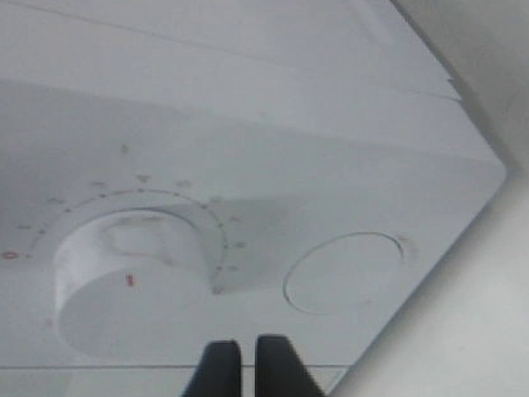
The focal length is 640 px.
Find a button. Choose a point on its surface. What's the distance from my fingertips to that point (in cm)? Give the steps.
Where the fingertips would meet: at (235, 384), depth ≈ 12.0 cm
Button: at (344, 272), depth ≈ 18.5 cm
Forward = object depth - fingertip depth = 18.5 - 12.0 = 6.5 cm
Right of the fingertips ≈ 3.1 cm
Down from the fingertips ≈ -1.5 cm
Distance = √(forward² + right² + down²) = √(6.5² + 3.1² + (-1.5)²) = 7.4 cm
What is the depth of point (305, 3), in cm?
21.0
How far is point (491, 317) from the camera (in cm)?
19.5
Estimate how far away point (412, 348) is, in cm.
22.5
